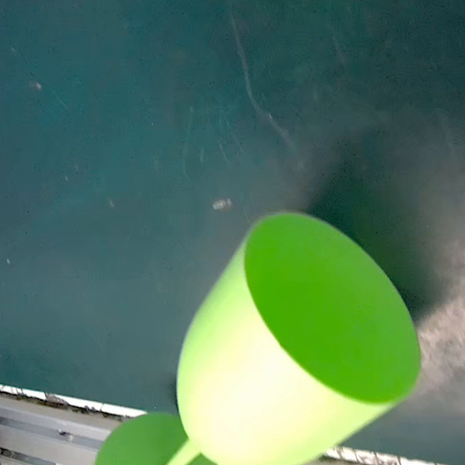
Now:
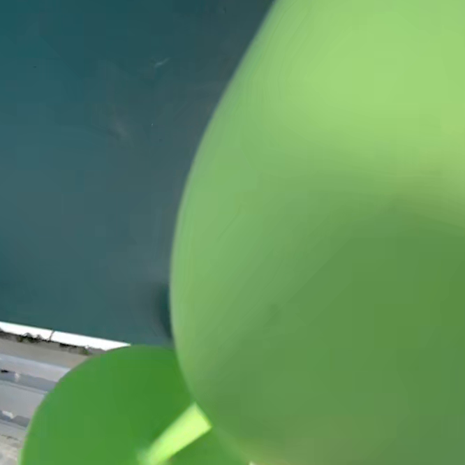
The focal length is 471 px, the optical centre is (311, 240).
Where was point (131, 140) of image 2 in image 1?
[162, 293]
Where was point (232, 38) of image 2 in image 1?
[216, 251]
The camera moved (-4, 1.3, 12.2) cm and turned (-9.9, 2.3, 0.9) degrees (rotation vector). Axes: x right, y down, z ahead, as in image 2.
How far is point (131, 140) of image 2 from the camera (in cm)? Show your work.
In image 1: (162, 293)
Lens distortion: small, but non-square pixels can throw off triangulation
Estimated depth ≈ 15.2 cm
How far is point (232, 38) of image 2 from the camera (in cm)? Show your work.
In image 1: (216, 251)
Lens distortion: small, but non-square pixels can throw off triangulation
Estimated depth ≈ 12.5 cm
